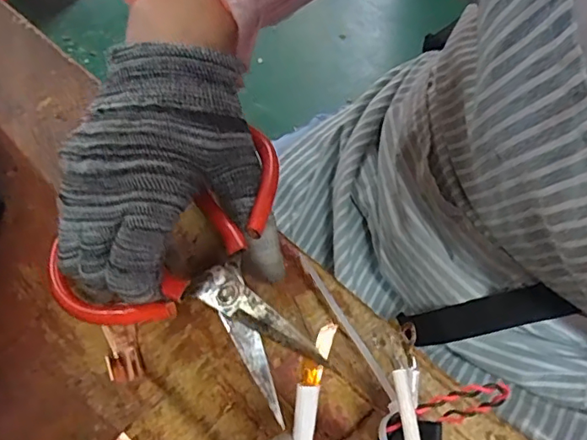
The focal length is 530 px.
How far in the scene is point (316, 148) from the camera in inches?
20.17

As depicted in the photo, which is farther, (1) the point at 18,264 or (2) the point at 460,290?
(2) the point at 460,290

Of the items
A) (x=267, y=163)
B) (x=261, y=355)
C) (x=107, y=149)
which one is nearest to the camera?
(x=261, y=355)

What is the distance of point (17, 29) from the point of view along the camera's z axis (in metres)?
0.389

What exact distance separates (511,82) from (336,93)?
3.280ft

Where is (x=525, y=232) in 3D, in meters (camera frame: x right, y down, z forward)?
(0.127, 0.007, 0.288)

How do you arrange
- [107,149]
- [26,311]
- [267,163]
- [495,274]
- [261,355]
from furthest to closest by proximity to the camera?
[495,274]
[26,311]
[267,163]
[107,149]
[261,355]

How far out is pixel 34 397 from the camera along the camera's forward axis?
0.277 metres

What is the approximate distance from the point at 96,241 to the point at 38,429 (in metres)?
0.110

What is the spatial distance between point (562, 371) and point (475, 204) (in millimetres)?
132

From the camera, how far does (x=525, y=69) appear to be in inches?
8.91

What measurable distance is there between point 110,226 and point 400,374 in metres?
0.137

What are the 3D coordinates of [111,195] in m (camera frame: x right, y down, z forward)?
(-0.077, -0.011, 0.229)

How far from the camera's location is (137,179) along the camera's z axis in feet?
0.735

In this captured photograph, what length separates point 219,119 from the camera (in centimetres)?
25.0

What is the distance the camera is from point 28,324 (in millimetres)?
293

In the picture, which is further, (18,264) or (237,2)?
(18,264)

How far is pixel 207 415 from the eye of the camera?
0.876 feet

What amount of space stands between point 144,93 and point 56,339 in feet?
0.464

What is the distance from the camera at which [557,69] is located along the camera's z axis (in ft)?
0.697

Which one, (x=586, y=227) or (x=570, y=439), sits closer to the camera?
(x=586, y=227)

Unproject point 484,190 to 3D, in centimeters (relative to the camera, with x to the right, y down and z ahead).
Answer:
(11.5, -1.8, 31.9)

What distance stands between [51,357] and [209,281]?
0.374 feet
